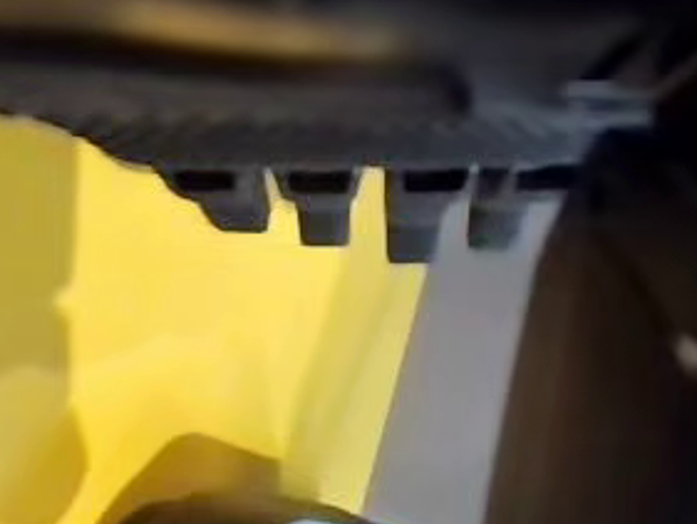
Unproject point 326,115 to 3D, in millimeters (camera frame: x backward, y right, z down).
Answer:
(-67, -2, -13)

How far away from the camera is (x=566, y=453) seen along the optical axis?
0.053 m

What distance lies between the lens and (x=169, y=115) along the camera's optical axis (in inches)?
2.67

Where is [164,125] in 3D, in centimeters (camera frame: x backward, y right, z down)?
(-7.0, -1.7, -1.3)

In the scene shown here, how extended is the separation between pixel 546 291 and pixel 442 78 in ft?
0.061

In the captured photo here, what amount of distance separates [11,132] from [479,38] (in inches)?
3.59

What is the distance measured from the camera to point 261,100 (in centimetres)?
6.3

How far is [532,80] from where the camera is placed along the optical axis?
0.058 metres

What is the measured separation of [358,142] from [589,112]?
0.023 meters

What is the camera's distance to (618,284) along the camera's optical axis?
0.051 metres

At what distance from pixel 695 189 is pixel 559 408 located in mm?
18

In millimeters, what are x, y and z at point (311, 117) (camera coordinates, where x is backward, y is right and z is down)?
(-67, -3, -13)

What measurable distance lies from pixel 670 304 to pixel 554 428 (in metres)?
0.014

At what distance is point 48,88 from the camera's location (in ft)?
0.204

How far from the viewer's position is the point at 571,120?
0.209 feet

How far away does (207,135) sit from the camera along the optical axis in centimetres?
7.3

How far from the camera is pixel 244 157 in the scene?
0.082 metres
